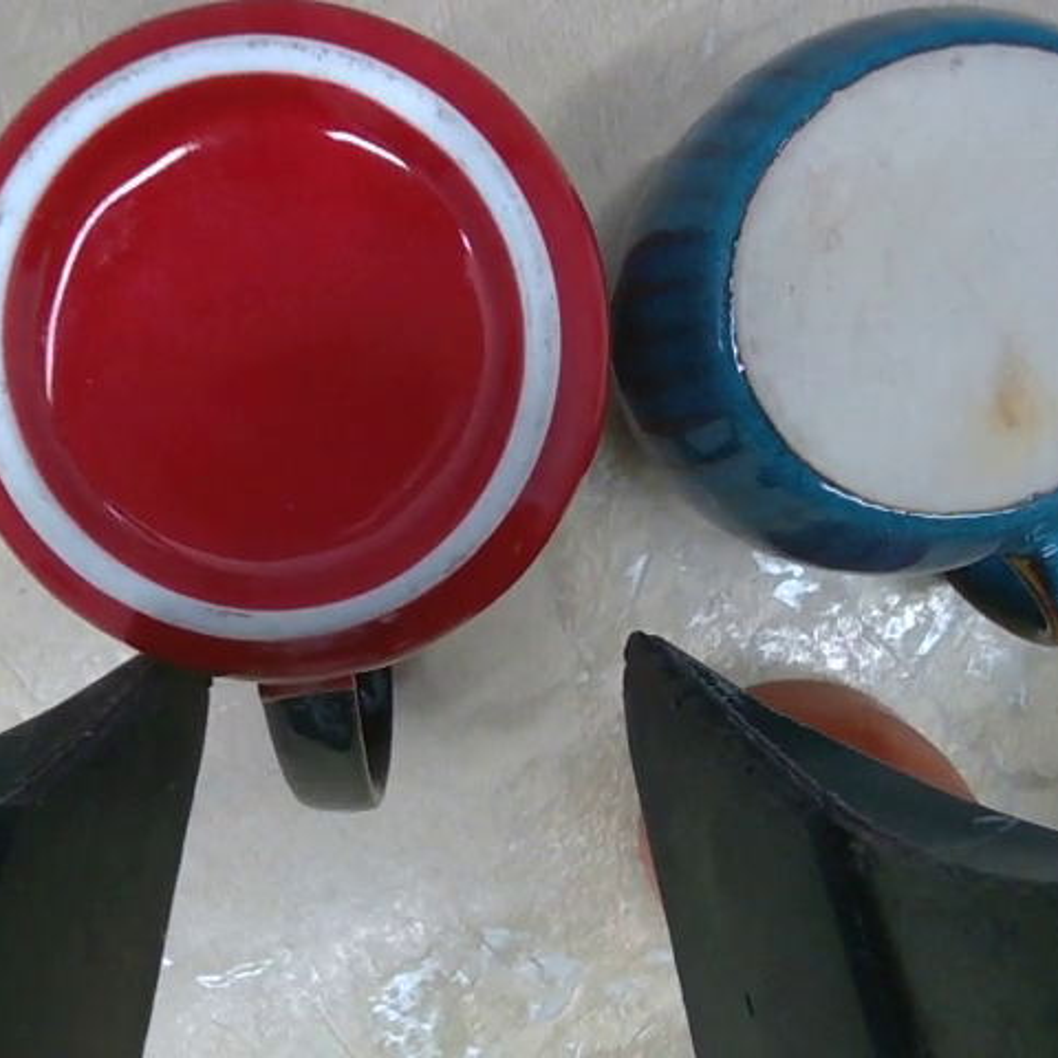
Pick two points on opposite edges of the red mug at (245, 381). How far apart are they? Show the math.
Actual size: about 7.8 cm
Opposite edges: (89, 621), (457, 58)
Apparent size = sqrt((457 - 89)^2 + (621 - 58)^2) = 673 px
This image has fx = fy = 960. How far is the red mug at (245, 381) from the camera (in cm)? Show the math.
Depth = focal length * actual size / apparent size = 960 * 7.8 / 673 = 11.1 cm
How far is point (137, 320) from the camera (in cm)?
11.2
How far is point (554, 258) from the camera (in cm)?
10.8
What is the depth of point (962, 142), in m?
0.12
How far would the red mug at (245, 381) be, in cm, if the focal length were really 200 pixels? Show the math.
Depth = focal length * actual size / apparent size = 200 * 7.8 / 673 = 2.3 cm
